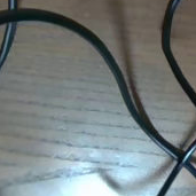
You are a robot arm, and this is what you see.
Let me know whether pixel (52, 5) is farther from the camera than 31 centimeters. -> no
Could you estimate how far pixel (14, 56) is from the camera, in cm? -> 23.5 centimeters
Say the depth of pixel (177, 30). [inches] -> 9.0 inches
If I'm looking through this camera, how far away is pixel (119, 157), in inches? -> 9.8 inches
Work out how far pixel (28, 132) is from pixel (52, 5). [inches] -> 3.1 inches
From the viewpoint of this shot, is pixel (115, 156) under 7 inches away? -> no
